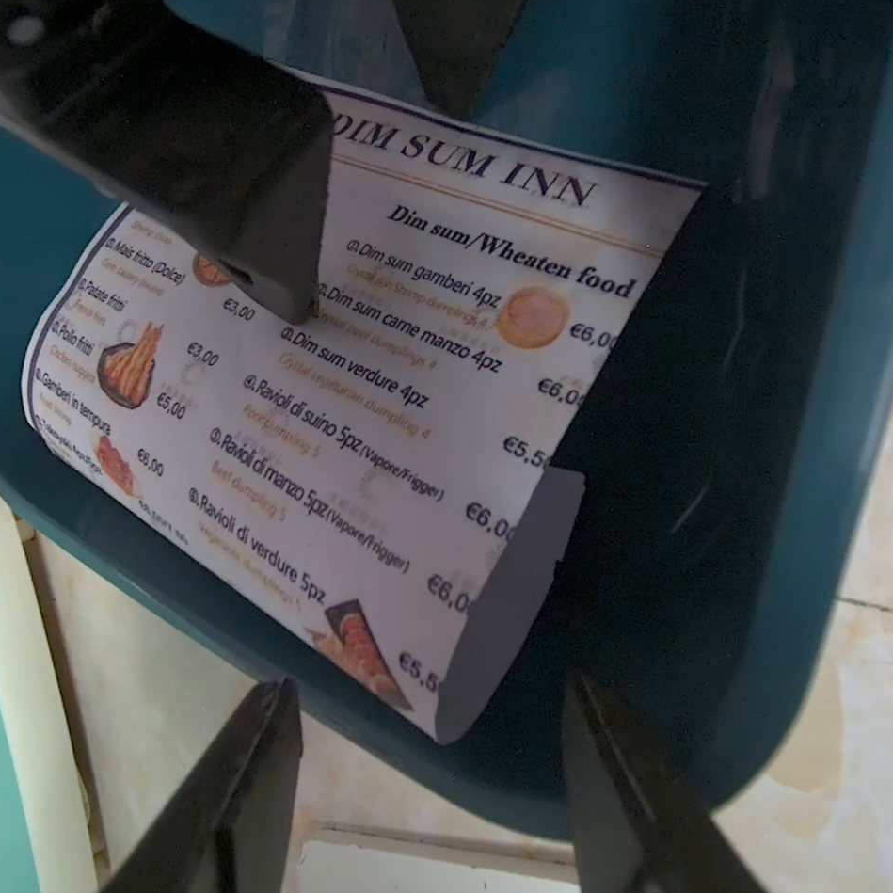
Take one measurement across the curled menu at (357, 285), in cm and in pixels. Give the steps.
Physical span ≈ 10.7 cm
Edges: (242, 593), (423, 112)
Apparent span = √((423 − 242)² + (593 − 112)²) = 514 px
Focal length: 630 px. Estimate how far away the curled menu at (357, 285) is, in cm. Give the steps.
Distance = focal length × physical span ÷ apparent span = 630 × 10.7 ÷ 514 = 13.1 cm
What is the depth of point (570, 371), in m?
0.111
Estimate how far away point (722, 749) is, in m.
0.084
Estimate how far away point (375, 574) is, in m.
0.110
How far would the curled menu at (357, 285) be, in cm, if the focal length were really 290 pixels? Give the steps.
Distance = focal length × physical span ÷ apparent span = 290 × 10.7 ÷ 514 = 6.0 cm
